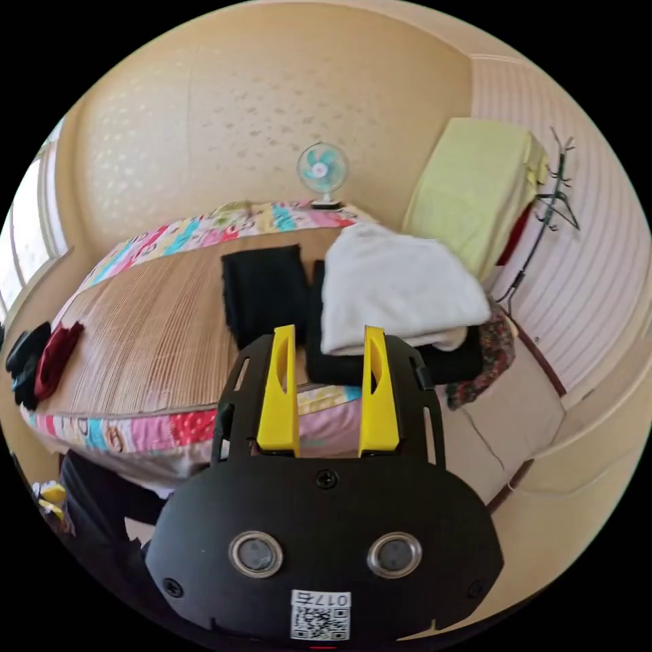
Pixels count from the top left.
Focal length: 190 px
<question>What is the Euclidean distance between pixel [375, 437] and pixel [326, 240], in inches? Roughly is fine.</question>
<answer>That's roughly 33 in.</answer>
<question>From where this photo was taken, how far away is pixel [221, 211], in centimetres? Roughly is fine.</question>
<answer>Roughly 106 cm from the viewpoint.</answer>
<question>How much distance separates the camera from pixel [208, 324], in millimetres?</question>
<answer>It's roughly 433 mm from the lens.</answer>
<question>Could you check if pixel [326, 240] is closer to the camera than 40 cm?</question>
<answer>no</answer>
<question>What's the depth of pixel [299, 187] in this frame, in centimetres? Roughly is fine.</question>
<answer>About 126 cm from the camera.</answer>
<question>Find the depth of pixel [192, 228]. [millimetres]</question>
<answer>About 1004 mm.</answer>
